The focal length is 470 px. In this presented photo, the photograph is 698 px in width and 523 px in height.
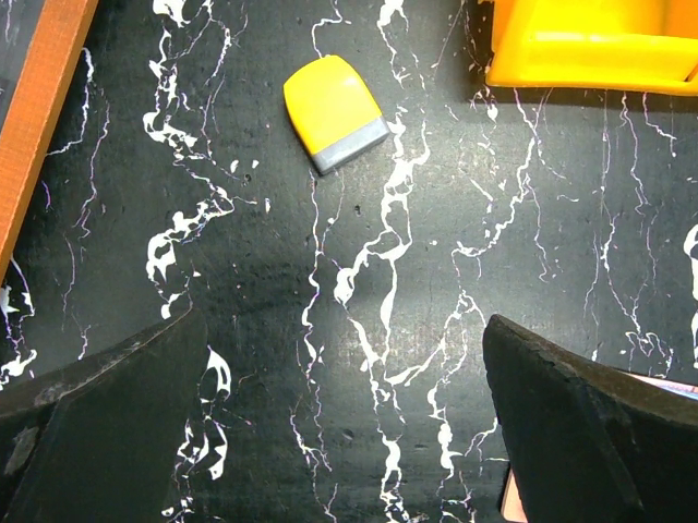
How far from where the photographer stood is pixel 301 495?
28.3cm

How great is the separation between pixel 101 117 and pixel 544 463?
270 mm

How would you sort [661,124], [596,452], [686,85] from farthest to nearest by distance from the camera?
[661,124]
[686,85]
[596,452]

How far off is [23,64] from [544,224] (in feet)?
1.001

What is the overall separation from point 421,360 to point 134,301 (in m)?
0.170

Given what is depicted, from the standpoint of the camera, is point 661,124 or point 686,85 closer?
point 686,85

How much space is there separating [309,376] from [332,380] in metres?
0.014

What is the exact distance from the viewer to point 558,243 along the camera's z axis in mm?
280

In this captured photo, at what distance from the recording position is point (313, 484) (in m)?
0.283

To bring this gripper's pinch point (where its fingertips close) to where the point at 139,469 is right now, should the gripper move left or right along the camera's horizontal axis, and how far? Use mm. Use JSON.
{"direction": "left", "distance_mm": 44}

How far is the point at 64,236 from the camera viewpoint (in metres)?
0.264

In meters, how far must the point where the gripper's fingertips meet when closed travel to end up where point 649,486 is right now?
0.095

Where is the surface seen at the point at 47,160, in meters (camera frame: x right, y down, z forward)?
(-0.168, -0.056, 0.260)

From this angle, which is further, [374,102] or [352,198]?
[352,198]

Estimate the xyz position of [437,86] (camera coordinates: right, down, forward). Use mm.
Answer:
(51, -100, 269)

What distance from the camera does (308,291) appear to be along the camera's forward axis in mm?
274

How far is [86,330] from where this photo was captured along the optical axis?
269 millimetres

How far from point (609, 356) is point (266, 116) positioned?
0.820 feet

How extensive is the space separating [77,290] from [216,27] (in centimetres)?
16.7

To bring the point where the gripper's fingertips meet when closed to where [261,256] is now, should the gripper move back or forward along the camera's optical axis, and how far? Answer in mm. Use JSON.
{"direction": "forward", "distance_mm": 122}

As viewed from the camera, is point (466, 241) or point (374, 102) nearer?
point (374, 102)

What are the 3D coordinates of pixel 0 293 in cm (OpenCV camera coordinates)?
(-19.8, 1.8, 26.5)

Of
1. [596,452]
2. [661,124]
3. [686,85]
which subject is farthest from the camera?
[661,124]

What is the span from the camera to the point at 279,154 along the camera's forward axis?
267 mm

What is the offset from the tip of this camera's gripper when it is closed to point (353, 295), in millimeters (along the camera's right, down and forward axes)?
(5, 1, 126)

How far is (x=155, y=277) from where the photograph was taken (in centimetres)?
26.8

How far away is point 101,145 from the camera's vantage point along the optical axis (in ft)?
0.857
